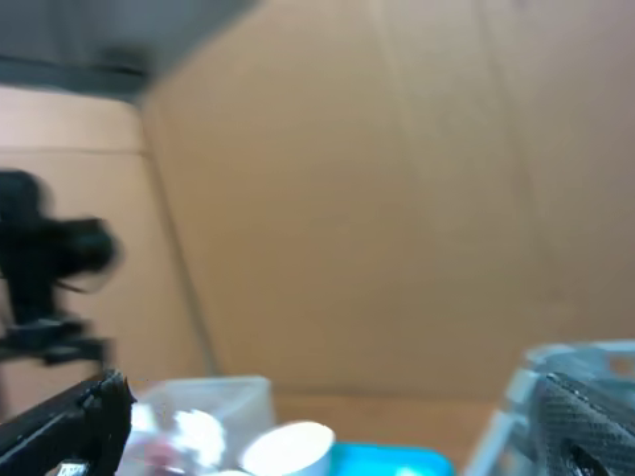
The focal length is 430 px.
the cup near (289, 447) distance from the tub near (209, 402) (cm): 29.0
the cup near (289, 447) depth (cm): 62.4
closer one (point (451, 177), the tub near (209, 402)): point (451, 177)
point (363, 62) camera range (cm): 67.9
proximity winner point (491, 345) vs point (306, 323): point (491, 345)
point (368, 81) depth estimate (cm): 68.0
straight-line distance point (306, 323) to point (363, 62) (cm): 49.7
